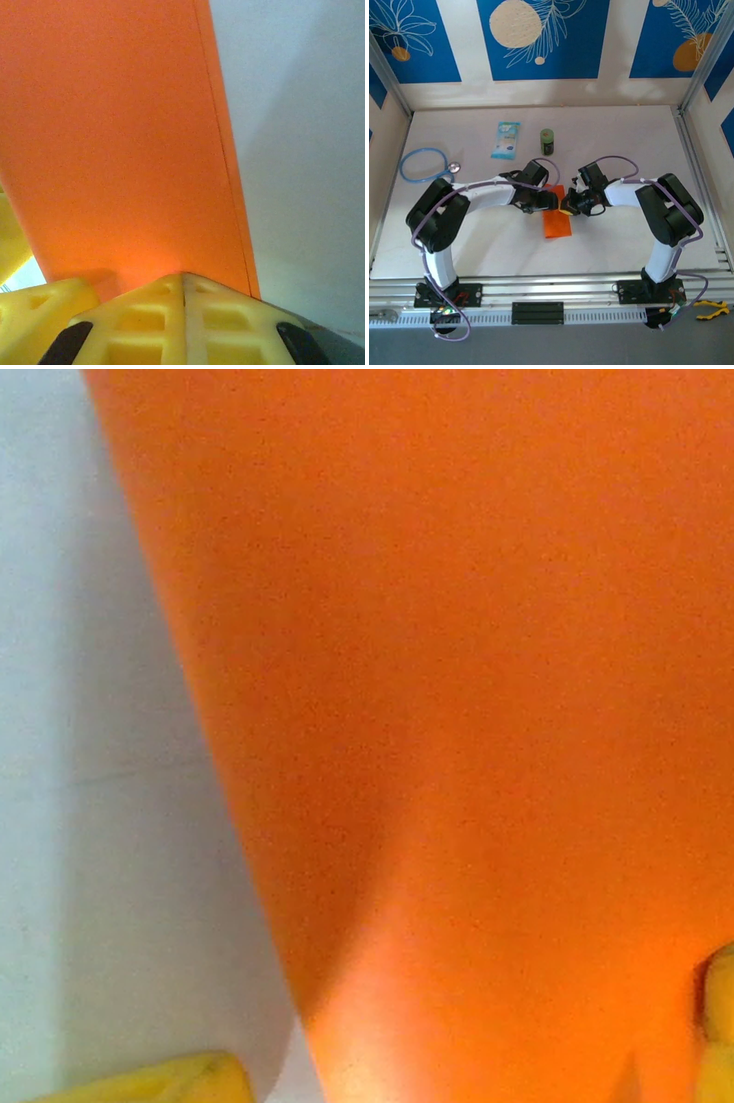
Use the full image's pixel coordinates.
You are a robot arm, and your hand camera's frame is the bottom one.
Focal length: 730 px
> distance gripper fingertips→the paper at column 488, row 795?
approximately 37 millimeters
